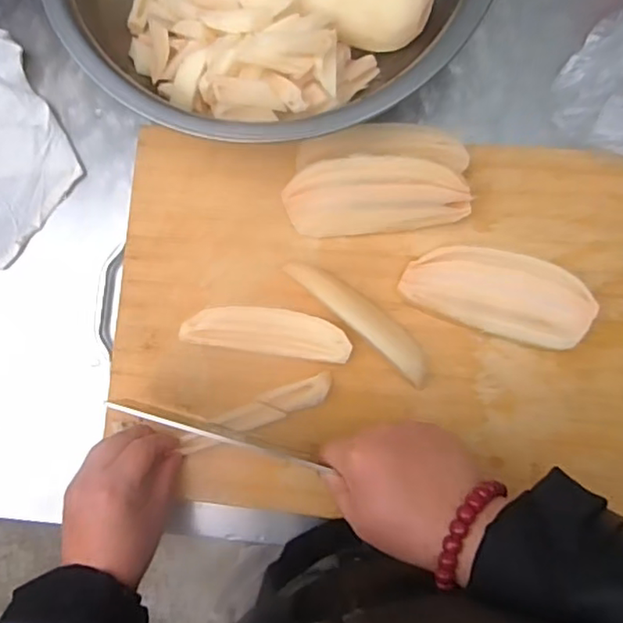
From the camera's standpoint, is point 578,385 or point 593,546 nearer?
point 593,546

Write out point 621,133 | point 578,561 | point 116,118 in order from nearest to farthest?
point 578,561 < point 621,133 < point 116,118

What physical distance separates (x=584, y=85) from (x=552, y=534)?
0.36 metres

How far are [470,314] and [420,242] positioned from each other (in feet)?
0.24

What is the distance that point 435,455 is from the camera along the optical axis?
0.39m

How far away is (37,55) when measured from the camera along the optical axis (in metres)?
0.56

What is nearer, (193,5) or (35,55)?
(193,5)

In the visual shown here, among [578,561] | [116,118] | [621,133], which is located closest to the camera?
[578,561]

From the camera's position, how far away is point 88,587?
1.331 feet

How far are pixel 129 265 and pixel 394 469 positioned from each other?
0.948 ft

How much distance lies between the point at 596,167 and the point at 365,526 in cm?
34.5

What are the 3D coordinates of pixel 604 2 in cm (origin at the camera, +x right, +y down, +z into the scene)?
(25.3, -27.0, 53.8)

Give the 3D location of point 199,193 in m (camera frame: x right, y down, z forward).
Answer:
(-0.100, -0.105, 0.524)

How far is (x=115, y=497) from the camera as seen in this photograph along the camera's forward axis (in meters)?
0.43

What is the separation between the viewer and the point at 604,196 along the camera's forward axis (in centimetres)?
51.9

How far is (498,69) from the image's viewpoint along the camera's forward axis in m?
0.55

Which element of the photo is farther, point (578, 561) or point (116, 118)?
point (116, 118)

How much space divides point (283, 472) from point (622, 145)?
0.38 m

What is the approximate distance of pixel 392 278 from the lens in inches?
20.37

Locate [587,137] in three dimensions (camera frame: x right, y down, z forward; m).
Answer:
(0.223, -0.144, 0.508)

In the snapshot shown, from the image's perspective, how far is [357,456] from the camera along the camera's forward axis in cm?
38.8

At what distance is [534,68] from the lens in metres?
0.55

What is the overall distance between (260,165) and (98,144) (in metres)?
0.16
